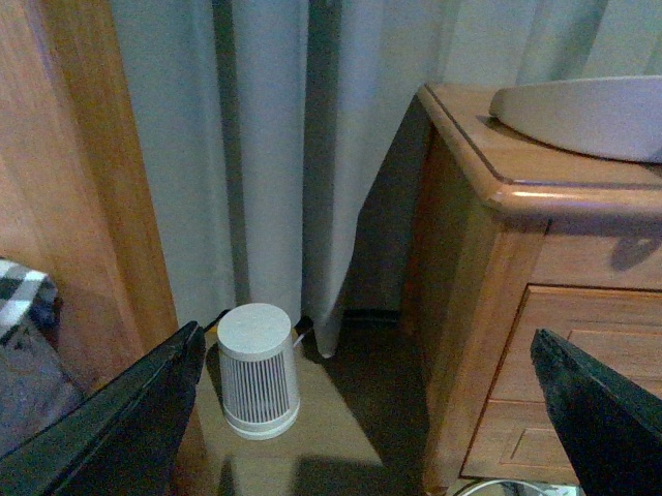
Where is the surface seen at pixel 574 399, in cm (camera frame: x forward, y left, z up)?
(8.6, -5.1, -3.1)

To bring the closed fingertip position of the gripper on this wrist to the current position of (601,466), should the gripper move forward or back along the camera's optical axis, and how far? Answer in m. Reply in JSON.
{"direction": "back", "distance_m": 0.023}

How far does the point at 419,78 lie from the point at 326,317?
44.7 cm

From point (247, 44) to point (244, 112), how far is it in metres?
0.088

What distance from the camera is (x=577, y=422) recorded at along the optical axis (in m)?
0.085

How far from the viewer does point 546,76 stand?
0.608 m

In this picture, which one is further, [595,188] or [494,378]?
[494,378]

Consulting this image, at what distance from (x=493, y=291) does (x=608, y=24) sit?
1.553ft

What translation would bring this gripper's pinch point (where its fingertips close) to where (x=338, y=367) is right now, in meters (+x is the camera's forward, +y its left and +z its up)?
(0.773, -0.008, -0.220)

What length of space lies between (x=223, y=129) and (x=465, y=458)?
1.869ft

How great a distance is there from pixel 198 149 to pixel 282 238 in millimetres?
190

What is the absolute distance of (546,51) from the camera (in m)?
0.591

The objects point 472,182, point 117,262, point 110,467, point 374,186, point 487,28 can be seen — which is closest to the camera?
point 110,467

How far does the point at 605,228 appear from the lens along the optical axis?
0.319m

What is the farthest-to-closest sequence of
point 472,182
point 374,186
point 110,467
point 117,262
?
point 374,186 → point 472,182 → point 117,262 → point 110,467

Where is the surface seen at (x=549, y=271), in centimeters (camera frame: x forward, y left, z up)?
(35.0, -18.7, -1.5)

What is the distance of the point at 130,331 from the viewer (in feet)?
0.995

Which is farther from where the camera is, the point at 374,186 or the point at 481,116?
the point at 374,186

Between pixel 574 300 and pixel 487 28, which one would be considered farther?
pixel 487 28

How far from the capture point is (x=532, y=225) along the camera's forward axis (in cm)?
32.6

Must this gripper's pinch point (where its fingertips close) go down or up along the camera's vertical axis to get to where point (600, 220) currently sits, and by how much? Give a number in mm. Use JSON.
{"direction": "up", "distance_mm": 47}

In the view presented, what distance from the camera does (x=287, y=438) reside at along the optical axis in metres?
0.725

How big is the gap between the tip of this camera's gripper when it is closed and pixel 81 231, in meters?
0.237

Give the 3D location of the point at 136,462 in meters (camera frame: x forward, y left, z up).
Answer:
(0.074, 0.035, -0.038)

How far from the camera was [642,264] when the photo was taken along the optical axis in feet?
1.103

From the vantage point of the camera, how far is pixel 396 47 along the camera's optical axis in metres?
0.607

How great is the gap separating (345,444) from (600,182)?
23.39 inches
